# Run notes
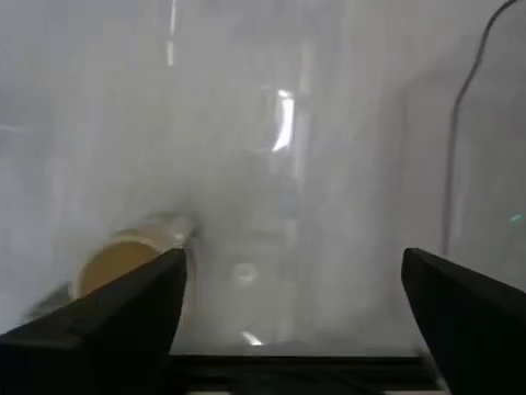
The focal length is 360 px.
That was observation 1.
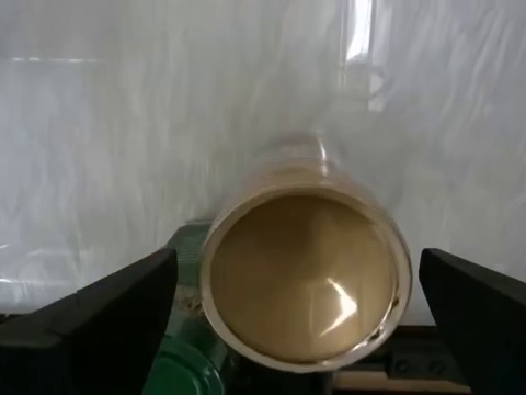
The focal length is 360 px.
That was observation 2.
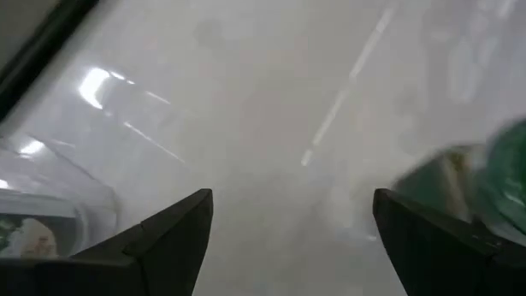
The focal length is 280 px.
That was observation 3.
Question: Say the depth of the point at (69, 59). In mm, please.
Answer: 271

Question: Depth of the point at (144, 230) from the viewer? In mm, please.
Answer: 71

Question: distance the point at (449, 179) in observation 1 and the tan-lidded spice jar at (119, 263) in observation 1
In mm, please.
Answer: 272

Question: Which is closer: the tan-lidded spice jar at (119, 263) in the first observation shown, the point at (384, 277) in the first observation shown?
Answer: tan-lidded spice jar at (119, 263) in the first observation shown

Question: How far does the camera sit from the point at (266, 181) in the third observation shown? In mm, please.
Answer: 206

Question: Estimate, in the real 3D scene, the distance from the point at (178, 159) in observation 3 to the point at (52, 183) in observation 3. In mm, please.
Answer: 110

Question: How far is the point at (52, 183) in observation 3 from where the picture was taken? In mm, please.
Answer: 232

